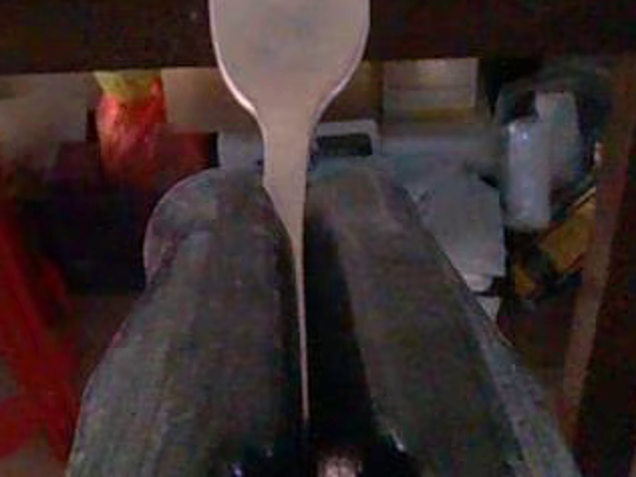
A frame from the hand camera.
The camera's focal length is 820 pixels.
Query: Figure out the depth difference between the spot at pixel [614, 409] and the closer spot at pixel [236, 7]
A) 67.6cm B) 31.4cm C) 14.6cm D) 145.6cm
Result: A) 67.6cm
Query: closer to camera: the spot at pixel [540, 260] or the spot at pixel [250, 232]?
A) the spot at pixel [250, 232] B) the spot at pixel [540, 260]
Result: A) the spot at pixel [250, 232]
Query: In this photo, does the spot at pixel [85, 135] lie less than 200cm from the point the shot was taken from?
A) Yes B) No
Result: A) Yes
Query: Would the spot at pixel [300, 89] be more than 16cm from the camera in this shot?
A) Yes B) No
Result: B) No
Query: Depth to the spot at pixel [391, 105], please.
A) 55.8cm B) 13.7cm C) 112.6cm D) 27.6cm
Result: C) 112.6cm
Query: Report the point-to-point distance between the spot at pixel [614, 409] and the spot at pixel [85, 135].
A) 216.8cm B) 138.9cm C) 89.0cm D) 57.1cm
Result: C) 89.0cm
